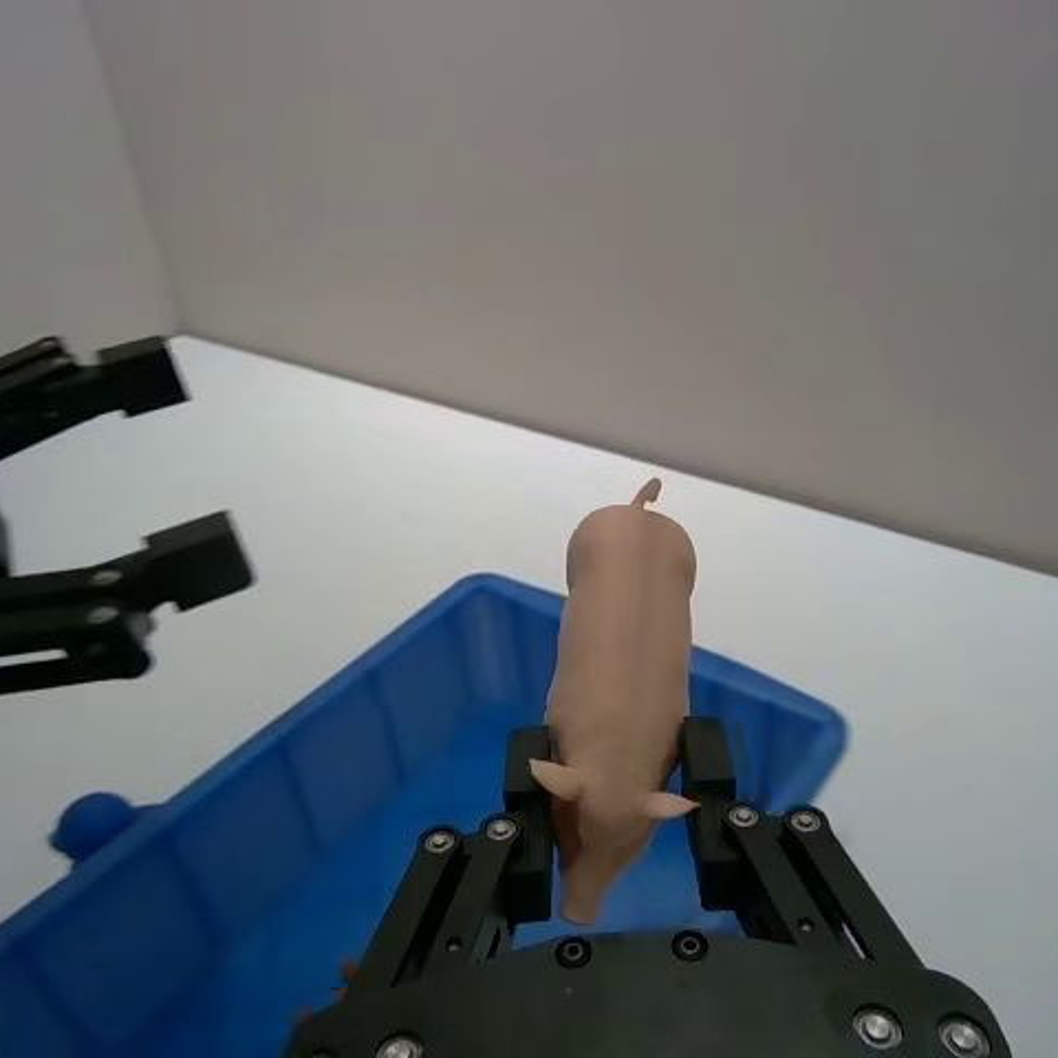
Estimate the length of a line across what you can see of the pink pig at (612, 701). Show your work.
Real size ≈ 7.7 cm
Opposite edges: (612, 505), (612, 880)
Size in pixels = 880 - 505 = 375 px
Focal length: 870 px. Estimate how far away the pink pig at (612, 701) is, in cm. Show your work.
Distance from the camera = focal length * real size / size in pixels = 870 * 7.7 / 375 = 17.9 cm
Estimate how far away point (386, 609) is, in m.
0.490
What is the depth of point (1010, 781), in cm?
36.5
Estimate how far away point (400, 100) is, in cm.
58.4
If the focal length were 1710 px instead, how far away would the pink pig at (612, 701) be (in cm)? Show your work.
Distance from the camera = focal length * real size / size in pixels = 1710 * 7.7 / 375 = 35.1 cm
